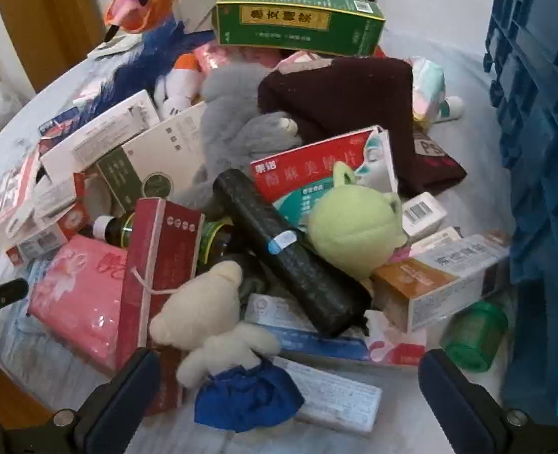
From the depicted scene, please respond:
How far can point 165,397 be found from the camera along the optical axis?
0.182 meters

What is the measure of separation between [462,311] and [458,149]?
0.760 ft

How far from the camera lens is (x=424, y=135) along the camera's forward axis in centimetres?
31.2

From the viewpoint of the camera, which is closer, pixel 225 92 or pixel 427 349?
pixel 427 349

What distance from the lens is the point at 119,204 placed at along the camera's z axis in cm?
27.5

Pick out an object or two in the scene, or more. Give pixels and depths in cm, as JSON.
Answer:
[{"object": "black cylinder", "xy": [291, 252], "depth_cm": 20.4}, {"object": "light green plush", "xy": [354, 222], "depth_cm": 19.7}, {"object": "green jar", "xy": [476, 329], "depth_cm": 18.1}, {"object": "green box", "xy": [298, 23], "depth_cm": 24.8}]

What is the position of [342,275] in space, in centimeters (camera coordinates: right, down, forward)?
(4.0, 3.0, 19.2)

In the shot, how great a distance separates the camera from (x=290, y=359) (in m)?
0.210

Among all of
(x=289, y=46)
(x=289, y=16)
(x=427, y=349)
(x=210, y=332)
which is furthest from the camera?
(x=289, y=46)

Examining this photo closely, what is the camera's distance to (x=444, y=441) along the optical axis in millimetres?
164

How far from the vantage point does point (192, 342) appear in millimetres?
167

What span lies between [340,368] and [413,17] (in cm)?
76.2

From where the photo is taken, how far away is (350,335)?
0.200m

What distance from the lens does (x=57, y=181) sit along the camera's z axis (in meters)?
0.263

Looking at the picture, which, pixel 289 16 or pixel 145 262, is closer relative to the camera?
pixel 145 262

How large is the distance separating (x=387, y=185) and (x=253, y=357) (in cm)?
15.9

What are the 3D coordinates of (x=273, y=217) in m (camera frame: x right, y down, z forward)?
(-0.004, -0.007, 0.219)

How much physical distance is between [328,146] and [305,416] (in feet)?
0.632
